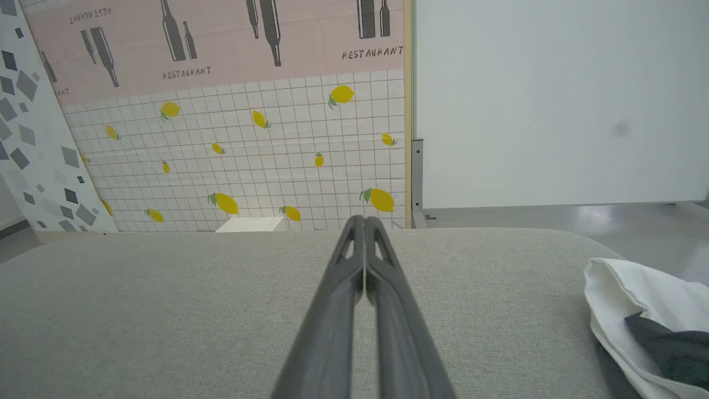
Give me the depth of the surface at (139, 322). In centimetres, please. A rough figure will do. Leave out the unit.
30
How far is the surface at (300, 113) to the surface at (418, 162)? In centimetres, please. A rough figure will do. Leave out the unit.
48
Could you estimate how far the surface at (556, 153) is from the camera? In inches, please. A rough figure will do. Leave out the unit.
39
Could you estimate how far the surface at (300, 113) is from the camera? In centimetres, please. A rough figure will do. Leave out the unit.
88
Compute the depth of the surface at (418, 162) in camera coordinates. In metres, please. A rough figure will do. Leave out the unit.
1.07
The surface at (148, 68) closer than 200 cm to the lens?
Yes.
